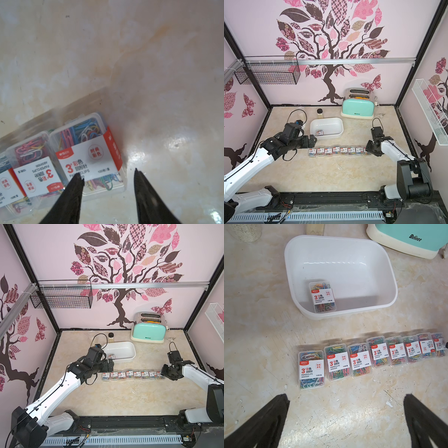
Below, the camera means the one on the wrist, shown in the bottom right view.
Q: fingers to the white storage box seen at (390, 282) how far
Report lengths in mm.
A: 298 mm.
